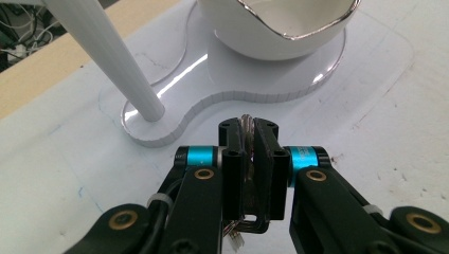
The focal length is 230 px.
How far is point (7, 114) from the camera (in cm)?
24.5
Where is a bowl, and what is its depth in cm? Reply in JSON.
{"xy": [253, 31], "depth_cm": 16.4}
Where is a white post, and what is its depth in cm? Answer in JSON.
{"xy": [79, 14], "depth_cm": 10.3}
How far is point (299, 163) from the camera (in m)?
0.082
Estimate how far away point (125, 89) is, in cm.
15.9
